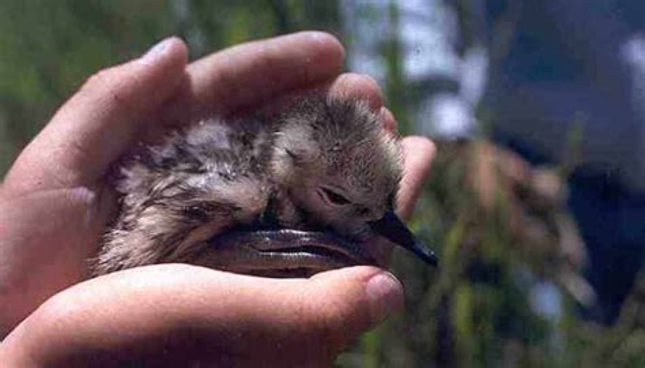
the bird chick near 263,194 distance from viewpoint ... 42.0 centimeters
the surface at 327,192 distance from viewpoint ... 42.5 centimeters
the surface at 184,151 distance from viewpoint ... 43.6 centimeters
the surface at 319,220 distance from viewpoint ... 42.7 centimeters
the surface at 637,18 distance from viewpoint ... 52.3 centimeters
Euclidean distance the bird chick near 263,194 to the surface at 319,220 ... 1.6 centimeters
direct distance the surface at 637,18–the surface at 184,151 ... 15.5 centimeters
